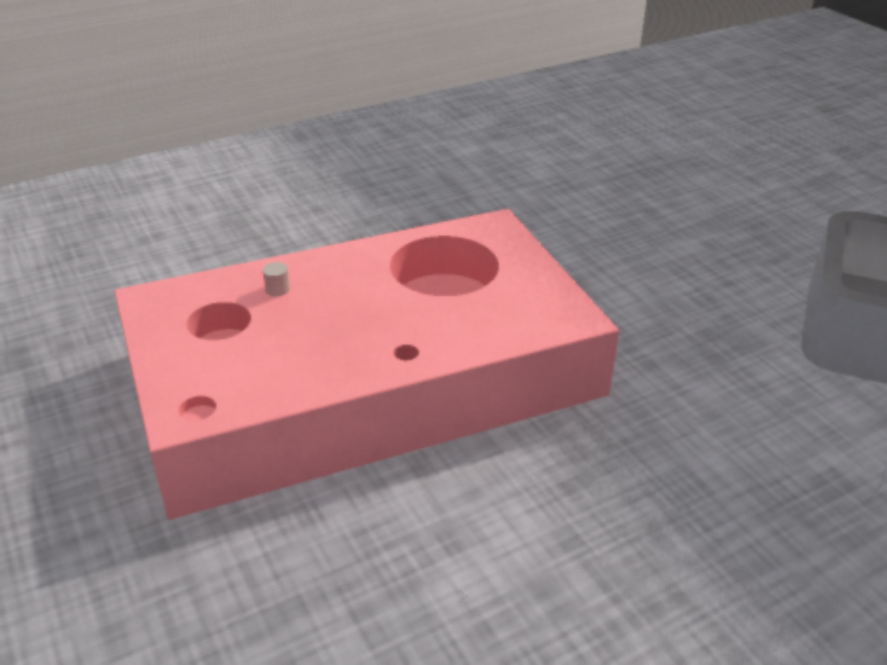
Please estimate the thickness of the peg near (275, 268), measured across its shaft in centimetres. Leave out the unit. 1.1
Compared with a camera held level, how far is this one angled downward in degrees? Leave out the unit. 38
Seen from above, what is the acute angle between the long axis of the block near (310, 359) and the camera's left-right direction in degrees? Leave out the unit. 22
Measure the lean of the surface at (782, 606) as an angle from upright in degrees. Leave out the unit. 90
